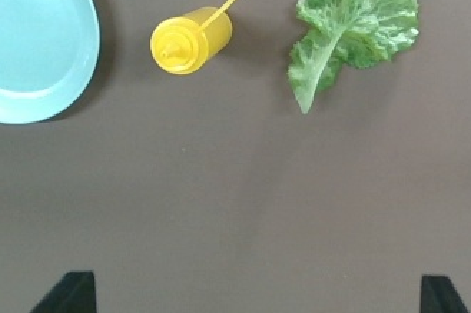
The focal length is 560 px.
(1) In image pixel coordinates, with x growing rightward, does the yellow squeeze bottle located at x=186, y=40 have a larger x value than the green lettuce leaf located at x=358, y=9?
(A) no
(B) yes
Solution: A
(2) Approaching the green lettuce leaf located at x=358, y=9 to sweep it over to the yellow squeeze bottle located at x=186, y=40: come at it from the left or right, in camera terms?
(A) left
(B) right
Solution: B
